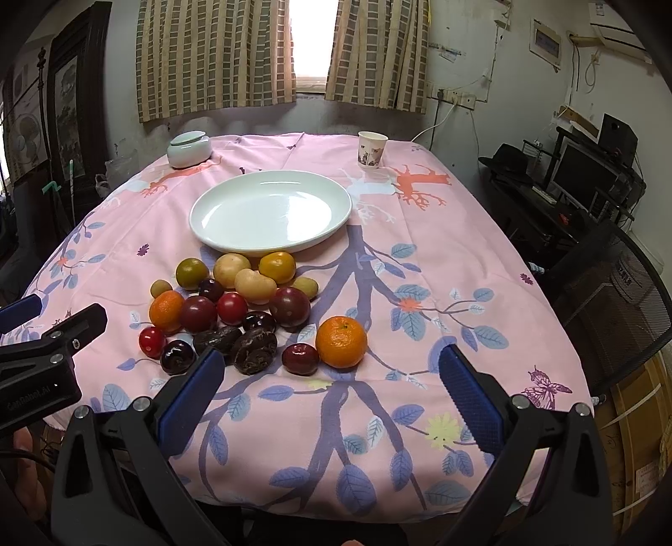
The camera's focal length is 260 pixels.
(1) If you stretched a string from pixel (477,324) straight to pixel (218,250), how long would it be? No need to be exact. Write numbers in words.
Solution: three hundred twenty-nine millimetres
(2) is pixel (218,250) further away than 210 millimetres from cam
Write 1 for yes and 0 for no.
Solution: 1
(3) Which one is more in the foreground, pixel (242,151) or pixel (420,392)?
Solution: pixel (420,392)
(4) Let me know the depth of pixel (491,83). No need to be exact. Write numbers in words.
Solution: nine hundred three millimetres
